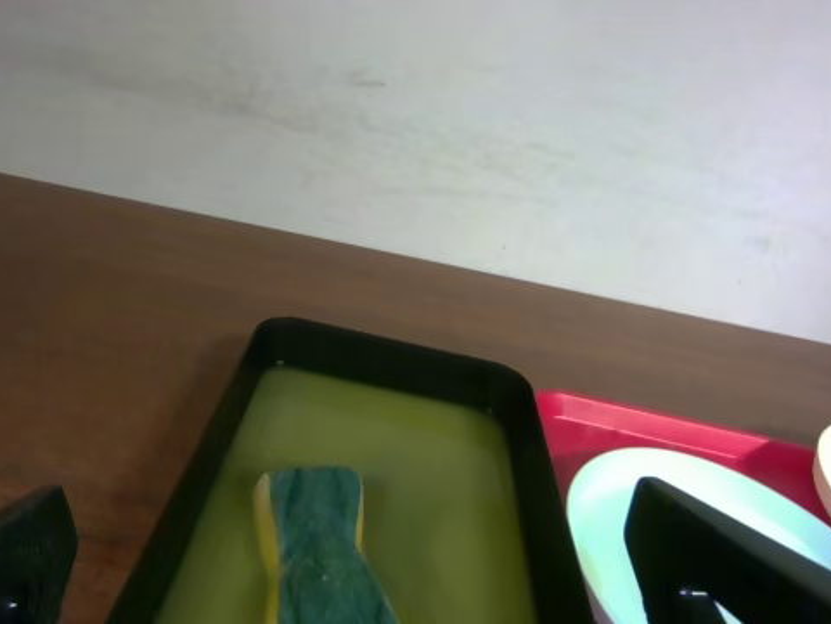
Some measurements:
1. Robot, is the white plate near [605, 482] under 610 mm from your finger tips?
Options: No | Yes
Yes
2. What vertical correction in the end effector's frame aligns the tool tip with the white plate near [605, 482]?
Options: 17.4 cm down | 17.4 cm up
17.4 cm down
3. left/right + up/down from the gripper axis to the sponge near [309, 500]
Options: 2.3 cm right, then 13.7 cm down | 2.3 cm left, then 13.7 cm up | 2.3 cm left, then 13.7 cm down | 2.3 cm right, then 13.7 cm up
2.3 cm left, then 13.7 cm down
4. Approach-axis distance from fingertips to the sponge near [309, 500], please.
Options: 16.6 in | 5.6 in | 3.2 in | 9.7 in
5.6 in
